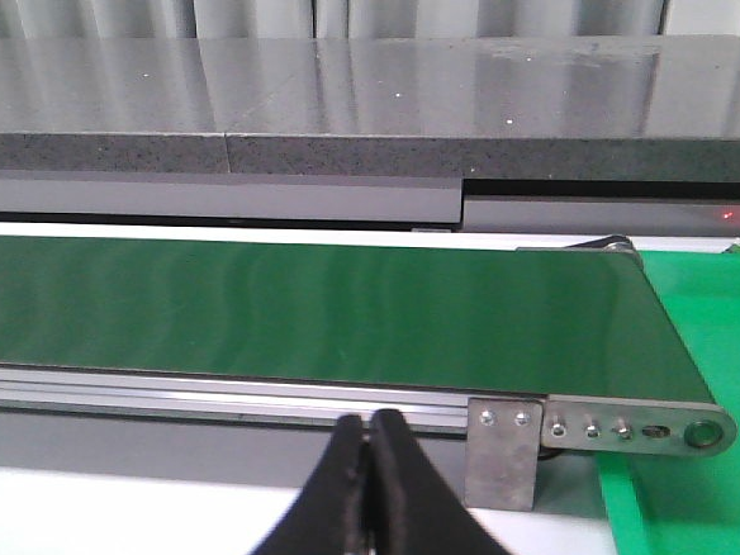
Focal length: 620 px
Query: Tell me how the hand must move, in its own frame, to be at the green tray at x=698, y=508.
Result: 15.9 centimeters right / 13.7 centimeters down / 15.4 centimeters forward
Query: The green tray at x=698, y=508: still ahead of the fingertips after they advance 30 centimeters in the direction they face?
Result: nope
